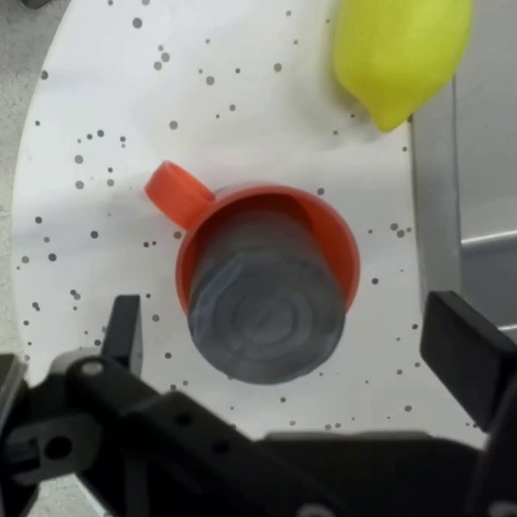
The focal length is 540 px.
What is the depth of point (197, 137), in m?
0.199
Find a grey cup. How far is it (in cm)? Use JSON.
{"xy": [264, 316], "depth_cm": 14.4}
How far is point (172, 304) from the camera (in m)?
0.221
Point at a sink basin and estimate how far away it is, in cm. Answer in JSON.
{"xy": [437, 209], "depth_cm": 20.4}
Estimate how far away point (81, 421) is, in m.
0.112
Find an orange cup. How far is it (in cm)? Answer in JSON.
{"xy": [337, 234], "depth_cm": 16.9}
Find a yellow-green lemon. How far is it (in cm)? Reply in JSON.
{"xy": [397, 50], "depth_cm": 15.3}
